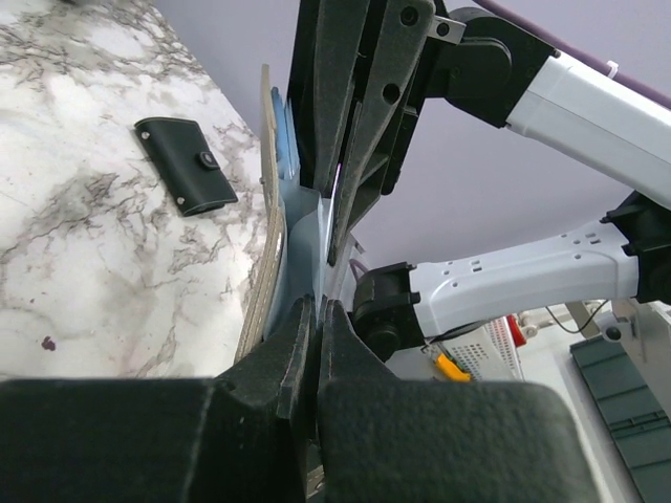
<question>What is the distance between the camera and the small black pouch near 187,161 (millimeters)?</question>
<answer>Estimated at 424mm.</answer>
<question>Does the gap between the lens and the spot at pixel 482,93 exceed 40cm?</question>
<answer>No.</answer>
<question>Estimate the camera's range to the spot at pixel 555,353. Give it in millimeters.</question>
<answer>Looks like 2572mm.</answer>
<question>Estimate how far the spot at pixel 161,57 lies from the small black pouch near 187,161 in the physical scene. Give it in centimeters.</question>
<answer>19.2cm</answer>
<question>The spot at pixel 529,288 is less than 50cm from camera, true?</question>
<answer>Yes.</answer>
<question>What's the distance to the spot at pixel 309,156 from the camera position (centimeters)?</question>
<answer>It's roughly 19.4cm from the lens.</answer>
